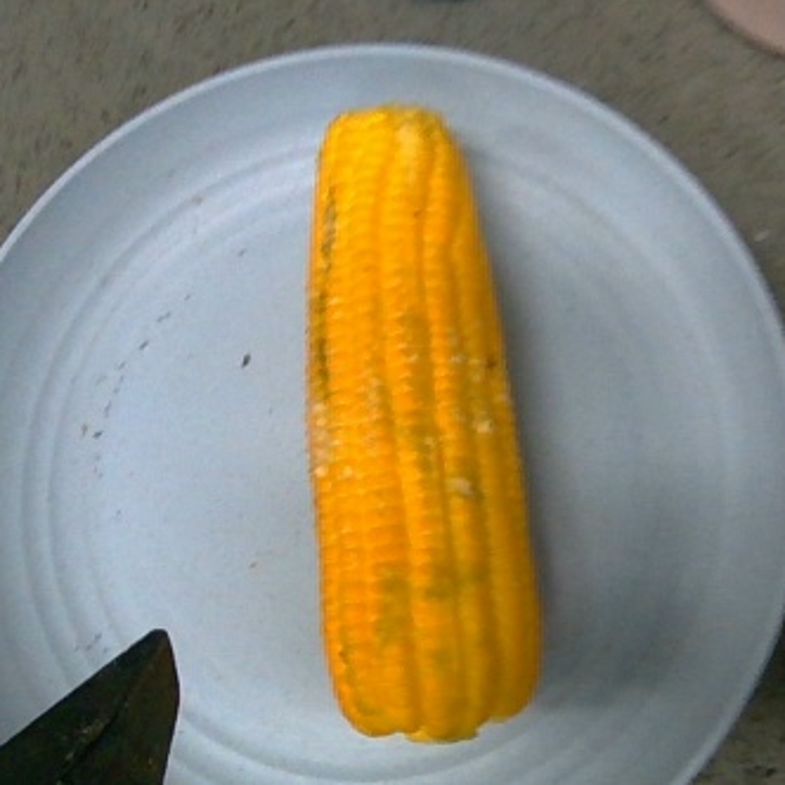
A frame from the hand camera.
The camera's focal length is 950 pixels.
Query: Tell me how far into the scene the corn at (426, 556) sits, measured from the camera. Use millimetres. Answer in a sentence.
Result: The corn at (426, 556) has a depth from the camera of 199 millimetres.
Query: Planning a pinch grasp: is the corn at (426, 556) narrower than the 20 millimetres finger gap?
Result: Nope.
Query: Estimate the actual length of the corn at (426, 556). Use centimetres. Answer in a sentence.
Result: The longest measurement of the corn at (426, 556) is around 14.9 centimetres.
